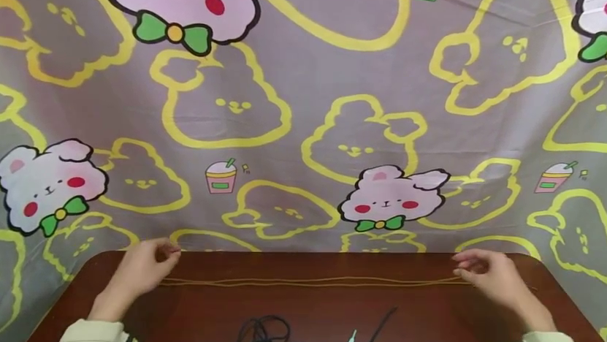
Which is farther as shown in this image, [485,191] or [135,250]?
[485,191]

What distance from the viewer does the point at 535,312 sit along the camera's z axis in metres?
0.476

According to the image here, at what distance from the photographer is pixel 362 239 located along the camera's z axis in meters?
0.733

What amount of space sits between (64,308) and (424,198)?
719 mm

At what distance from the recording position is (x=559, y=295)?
653 mm

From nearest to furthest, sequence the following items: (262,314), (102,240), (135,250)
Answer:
(135,250)
(262,314)
(102,240)

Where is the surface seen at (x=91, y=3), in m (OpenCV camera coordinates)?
(-0.267, -0.233, 0.448)

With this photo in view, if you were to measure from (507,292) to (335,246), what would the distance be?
0.345m

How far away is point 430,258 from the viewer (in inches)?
30.91

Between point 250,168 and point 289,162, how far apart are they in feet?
0.256

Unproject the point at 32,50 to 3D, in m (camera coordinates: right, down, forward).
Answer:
(-0.393, -0.193, 0.516)

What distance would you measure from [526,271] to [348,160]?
499mm

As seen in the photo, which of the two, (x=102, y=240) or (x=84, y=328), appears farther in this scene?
(x=102, y=240)

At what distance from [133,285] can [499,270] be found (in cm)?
55.5

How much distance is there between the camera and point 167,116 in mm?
540

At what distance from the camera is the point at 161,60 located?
0.499 m

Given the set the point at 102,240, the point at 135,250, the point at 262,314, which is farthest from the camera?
the point at 102,240

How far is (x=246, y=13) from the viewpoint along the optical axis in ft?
1.445

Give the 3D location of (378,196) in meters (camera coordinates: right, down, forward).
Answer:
(0.142, 0.054, 0.641)

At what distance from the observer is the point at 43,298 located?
622 mm

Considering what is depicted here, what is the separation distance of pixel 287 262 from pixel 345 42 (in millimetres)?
531

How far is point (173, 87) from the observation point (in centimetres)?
52.0
